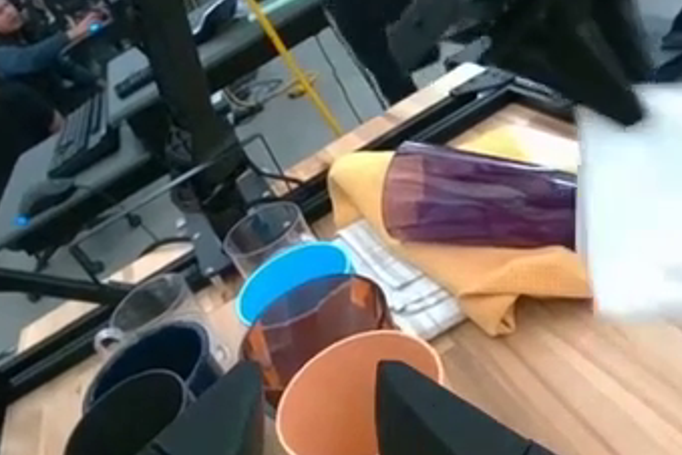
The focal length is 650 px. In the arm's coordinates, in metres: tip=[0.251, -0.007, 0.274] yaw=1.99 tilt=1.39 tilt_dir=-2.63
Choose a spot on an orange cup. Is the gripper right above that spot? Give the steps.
Orange cup: at (326, 431)
Where the gripper would land: below the image
Error right in the image ≈ -0.055 m
Error up in the image ≈ 0.142 m
Image right, in the arm's axes = (cos(yaw), sin(yaw)) = (cos(1.99), sin(1.99)) = (-0.407, 0.913)
Image up, in the arm's axes = (-sin(yaw), cos(yaw)) = (-0.913, -0.407)
Move = error right × image right + error up × image up = -0.055 × (-0.407, 0.913) + 0.142 × (-0.913, -0.407) = (-0.107, -0.108) m
New position = tip + move = (0.251, -0.007) + (-0.107, -0.108) = (0.144, -0.115) m
Distance to move = √((-0.107)² + (-0.108)²) = 0.152 m
Lined up (within 0.02 m)? 0.152 ≥ 0.02, so no
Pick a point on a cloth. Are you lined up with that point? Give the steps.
Cloth: at (487, 276)
Where the gripper would land: below the image
Error right in the image ≈ 0.053 m
Error up in the image ≈ 0.338 m
Image right, in the arm's axes = (cos(yaw), sin(yaw)) = (cos(1.99), sin(1.99)) = (-0.407, 0.913)
Image up, in the arm's axes = (-sin(yaw), cos(yaw)) = (-0.913, -0.407)
Move = error right × image right + error up × image up = 0.053 × (-0.407, 0.913) + 0.338 × (-0.913, -0.407) = (-0.330, -0.089) m
New position = tip + move = (0.251, -0.007) + (-0.330, -0.089) = (-0.079, -0.096) m
Distance to move = √((-0.330)² + (-0.089)²) = 0.342 m
Lined up (within 0.02 m)? 0.342 ≥ 0.02, so no
